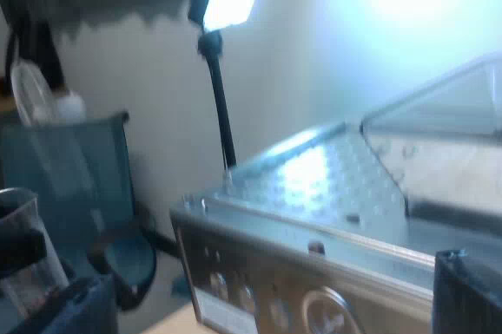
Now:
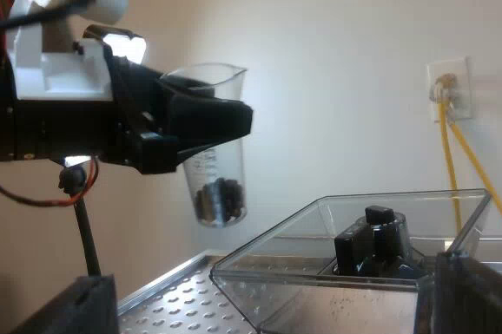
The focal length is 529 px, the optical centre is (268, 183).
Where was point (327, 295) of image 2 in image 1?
[496, 159]
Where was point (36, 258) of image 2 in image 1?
[175, 126]
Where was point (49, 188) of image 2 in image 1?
[187, 59]
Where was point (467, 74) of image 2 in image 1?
out of view
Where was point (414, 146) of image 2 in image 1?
out of view
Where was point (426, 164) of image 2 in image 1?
out of view
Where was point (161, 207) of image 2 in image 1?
[293, 83]
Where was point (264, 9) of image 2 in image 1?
out of view
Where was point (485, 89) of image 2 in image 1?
out of view
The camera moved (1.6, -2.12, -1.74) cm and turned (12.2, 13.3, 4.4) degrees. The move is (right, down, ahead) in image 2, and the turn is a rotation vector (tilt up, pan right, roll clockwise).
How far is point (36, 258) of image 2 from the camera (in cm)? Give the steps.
Same point in image 1: (175, 126)
Lens distortion: small
With the camera's turn undone = (175, 126) rotated by (-12.2, -13.3, -4.4) degrees = (40, 252)
Shift in y = 252 − 258 = -6 px, too small to triangulate
Estimated depth ≈ 203.5 cm
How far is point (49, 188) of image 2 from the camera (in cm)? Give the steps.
Same point in image 1: (187, 59)
Lens distortion: small
With the camera's turn undone = (187, 59) rotated by (-12.2, -13.3, -4.4) degrees = (52, 182)
Shift in y = 182 − 188 = -6 px, too small to triangulate
Estimated depth ≈ 189.4 cm
